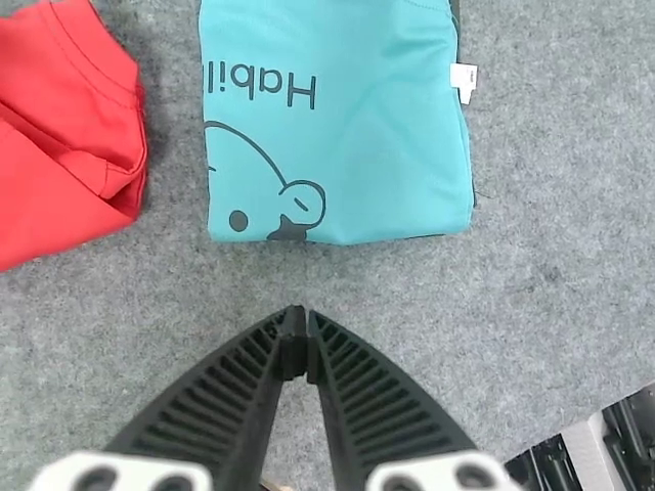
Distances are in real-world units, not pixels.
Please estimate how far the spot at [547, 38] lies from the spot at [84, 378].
Straight line: 375 millimetres.
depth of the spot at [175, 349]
About 264 millimetres from the camera.
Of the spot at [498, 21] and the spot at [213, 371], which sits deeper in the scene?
The spot at [498, 21] sits farther back.
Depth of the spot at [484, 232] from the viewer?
Maybe 314 millimetres.
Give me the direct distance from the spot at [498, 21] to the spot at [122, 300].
About 309 millimetres apart.
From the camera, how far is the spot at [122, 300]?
260 millimetres from the camera.
